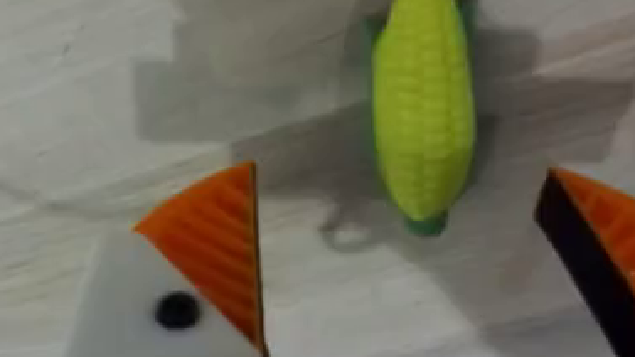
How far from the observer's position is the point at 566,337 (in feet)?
1.019

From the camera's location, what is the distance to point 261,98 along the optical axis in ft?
0.741

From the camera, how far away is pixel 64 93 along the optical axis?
21.9cm

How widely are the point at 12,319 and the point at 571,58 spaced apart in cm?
26.8

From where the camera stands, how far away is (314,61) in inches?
8.60

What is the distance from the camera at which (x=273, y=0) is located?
0.205 metres

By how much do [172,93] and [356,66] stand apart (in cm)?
6.8

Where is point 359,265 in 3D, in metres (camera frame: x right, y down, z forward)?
(0.018, 0.038, 0.276)

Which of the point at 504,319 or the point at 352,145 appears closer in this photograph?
the point at 352,145

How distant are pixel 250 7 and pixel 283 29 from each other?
0.046ft

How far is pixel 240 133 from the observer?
23.4 centimetres

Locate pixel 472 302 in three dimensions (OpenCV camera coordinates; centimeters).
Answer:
(7.1, 5.7, 29.3)

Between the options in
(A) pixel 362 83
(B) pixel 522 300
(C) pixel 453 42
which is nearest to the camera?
(C) pixel 453 42

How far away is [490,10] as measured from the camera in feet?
0.696

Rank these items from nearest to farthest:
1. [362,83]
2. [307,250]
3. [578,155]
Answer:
[362,83]
[578,155]
[307,250]

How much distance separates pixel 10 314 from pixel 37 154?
0.098 m

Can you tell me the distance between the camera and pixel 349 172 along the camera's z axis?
0.247 m

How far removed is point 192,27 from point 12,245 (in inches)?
5.21

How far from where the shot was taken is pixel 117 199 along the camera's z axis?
24.9 cm

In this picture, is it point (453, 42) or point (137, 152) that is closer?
point (453, 42)

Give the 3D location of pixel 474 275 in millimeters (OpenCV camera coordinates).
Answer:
(69, 43, 283)

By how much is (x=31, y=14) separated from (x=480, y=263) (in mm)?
209

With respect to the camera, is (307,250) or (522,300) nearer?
(307,250)
